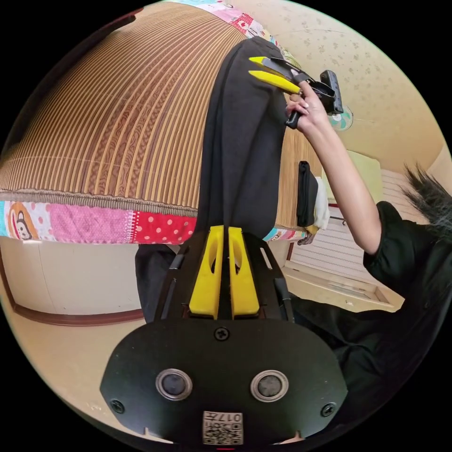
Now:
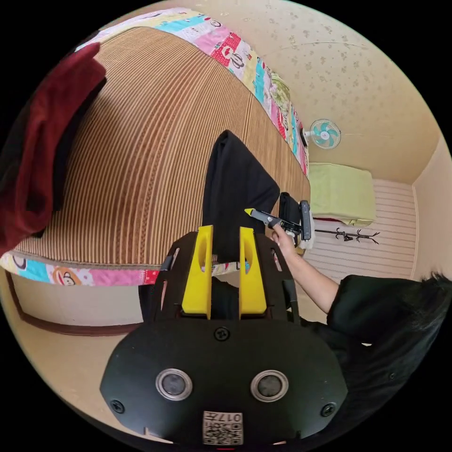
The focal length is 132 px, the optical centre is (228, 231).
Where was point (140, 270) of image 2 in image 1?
[127, 212]
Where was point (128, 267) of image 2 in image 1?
[107, 203]
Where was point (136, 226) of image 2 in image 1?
[133, 137]
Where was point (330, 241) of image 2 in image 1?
[337, 228]
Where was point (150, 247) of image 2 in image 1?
[150, 172]
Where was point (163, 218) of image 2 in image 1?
[176, 134]
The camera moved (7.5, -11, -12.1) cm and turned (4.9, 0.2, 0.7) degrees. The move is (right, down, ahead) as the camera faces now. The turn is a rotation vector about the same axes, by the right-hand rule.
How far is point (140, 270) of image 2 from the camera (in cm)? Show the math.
Match in image 1: (127, 212)
Lens distortion: too large to triangulate
Depth by eye ≈ 27.5 cm
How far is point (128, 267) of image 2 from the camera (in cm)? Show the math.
Match in image 1: (107, 203)
Lens distortion: too large to triangulate
Depth by eye ≈ 25.2 cm
